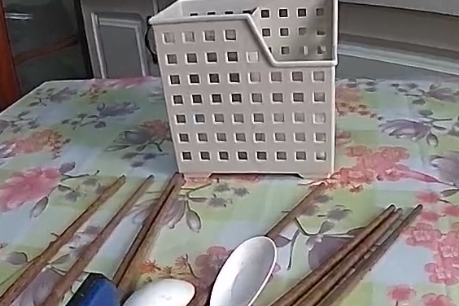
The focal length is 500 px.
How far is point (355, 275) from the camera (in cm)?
32.8
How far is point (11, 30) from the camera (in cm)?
139.7
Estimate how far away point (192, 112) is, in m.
0.421
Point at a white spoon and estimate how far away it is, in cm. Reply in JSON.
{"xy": [248, 265], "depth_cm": 31.6}
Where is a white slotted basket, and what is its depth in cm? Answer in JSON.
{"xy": [248, 67], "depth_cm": 39.7}
